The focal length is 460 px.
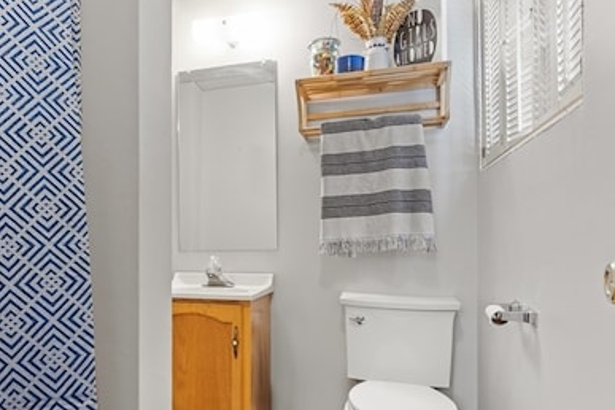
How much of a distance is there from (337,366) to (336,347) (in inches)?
3.6

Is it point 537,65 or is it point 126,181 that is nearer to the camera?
point 126,181

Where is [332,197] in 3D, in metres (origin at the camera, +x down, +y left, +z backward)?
(-0.03, -0.10, -2.17)

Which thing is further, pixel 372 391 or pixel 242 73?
pixel 242 73

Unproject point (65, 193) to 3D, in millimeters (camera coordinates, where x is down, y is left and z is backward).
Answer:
(-17, 325, -573)

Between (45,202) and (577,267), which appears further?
(577,267)

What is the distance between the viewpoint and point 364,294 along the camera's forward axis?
2.19 m

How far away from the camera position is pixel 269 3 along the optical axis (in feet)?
8.01

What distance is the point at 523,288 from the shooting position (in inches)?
61.0

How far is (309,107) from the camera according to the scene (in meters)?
2.35

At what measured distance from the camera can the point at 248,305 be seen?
192 cm

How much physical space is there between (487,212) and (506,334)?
55 cm

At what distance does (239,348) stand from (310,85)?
4.13 ft

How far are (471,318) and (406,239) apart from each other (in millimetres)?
479

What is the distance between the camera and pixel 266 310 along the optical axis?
2.19m

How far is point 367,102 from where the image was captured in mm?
2326

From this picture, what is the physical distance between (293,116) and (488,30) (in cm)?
90

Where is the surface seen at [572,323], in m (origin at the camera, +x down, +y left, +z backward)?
(0.29, -0.61, -1.17)

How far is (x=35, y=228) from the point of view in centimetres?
54

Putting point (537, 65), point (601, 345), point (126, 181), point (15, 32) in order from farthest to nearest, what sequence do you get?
1. point (537, 65)
2. point (601, 345)
3. point (126, 181)
4. point (15, 32)

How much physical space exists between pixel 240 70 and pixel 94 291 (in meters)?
1.96

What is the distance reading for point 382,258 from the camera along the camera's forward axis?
7.31ft

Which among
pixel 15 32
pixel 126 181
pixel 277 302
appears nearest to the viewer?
pixel 15 32
